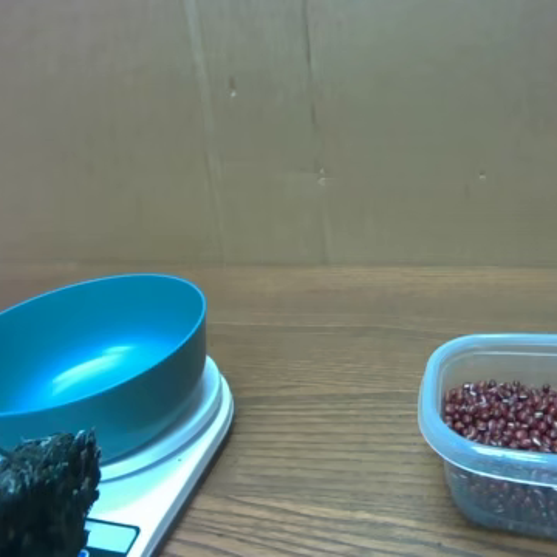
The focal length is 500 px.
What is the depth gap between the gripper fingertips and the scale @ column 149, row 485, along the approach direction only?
15.6 centimetres
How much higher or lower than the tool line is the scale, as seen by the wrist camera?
down: 17.7 centimetres
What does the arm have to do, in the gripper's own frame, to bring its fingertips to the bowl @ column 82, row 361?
left: 21.0 centimetres / down: 15.4 centimetres / forward: 25.8 centimetres
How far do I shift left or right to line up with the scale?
left: 12.3 centimetres
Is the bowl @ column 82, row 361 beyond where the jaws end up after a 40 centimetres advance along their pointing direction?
no
